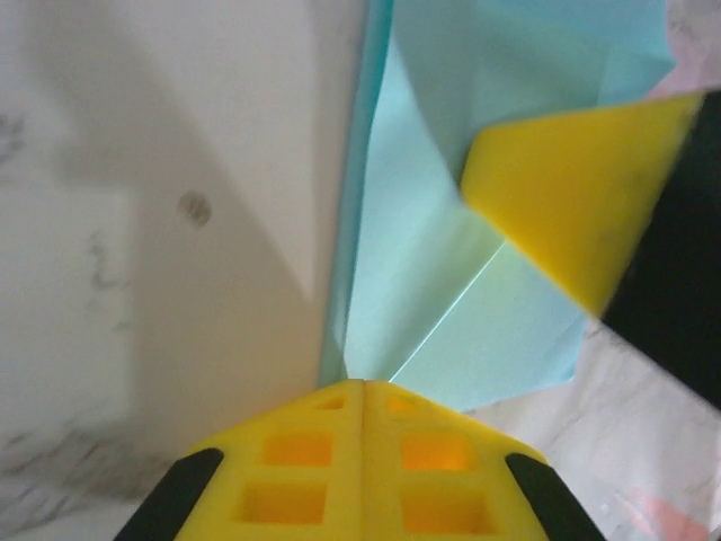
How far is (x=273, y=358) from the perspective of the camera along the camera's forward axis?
80 millimetres

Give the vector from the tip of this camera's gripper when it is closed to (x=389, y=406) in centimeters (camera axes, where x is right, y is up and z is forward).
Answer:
(0.4, 0.5, -1.6)

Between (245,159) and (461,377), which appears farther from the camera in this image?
(461,377)

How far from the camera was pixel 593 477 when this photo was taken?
180 millimetres

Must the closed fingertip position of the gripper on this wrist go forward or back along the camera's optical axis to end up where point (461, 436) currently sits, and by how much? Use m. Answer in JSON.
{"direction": "back", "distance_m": 0.028}

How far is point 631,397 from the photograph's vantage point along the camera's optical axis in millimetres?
182

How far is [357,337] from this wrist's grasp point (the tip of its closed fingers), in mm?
17

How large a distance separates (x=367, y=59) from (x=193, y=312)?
0.05 metres

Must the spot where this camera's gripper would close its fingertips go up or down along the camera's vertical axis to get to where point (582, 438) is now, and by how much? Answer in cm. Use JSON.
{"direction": "down", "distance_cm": 3.5}

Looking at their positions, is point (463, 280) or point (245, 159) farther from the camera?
point (463, 280)

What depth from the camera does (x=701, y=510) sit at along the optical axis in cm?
30.5

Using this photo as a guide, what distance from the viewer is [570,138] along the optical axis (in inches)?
2.84

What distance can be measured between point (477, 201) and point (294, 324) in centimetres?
4.4

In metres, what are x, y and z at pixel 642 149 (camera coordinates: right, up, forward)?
(0.041, 0.017, 0.063)

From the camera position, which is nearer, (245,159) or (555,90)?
(245,159)

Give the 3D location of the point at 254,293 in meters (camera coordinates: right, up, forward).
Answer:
(-0.018, -0.004, 0.074)

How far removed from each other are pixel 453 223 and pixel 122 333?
67 mm

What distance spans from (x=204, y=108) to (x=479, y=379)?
9.3 centimetres

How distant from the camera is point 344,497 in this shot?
0.05 meters

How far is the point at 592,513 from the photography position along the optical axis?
0.19 m

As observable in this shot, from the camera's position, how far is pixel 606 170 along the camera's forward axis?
0.07m

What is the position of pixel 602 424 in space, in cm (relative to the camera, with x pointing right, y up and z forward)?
(9.5, -6.1, 17.1)

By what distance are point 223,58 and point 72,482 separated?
0.07 meters

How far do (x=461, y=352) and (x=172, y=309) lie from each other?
0.232 feet

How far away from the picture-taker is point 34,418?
6.0 centimetres
